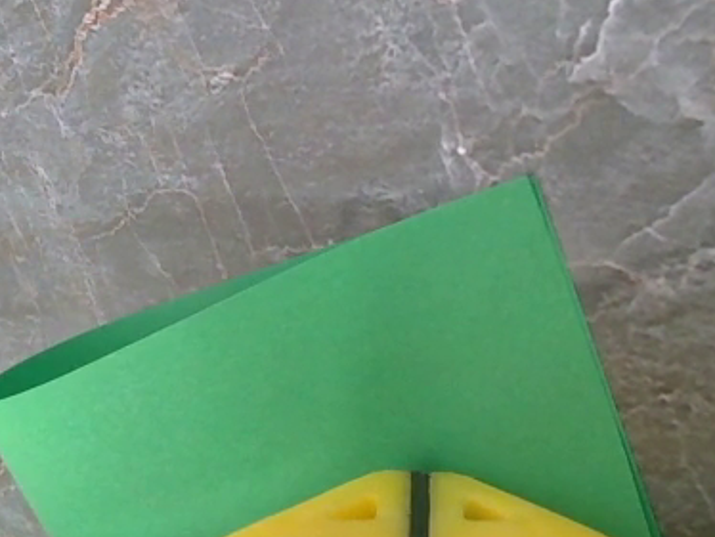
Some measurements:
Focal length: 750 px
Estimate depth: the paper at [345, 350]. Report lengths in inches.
~3.6 in
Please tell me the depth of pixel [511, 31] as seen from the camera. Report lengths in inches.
~2.8 in
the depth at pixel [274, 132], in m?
~0.095 m
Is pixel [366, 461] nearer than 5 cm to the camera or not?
No
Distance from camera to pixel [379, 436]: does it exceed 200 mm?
No
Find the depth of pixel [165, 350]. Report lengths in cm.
~10.4 cm
